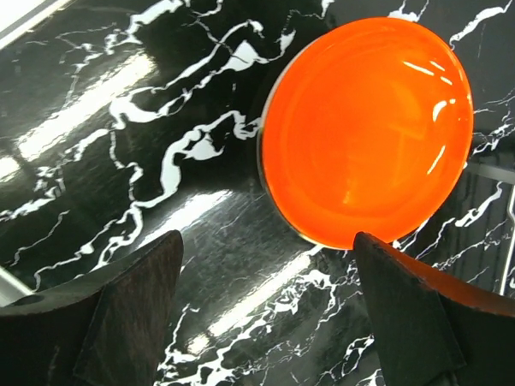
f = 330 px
* **the red-orange plate located at x=365, y=140 distance (gripper tips) (centimeters):** 10.9
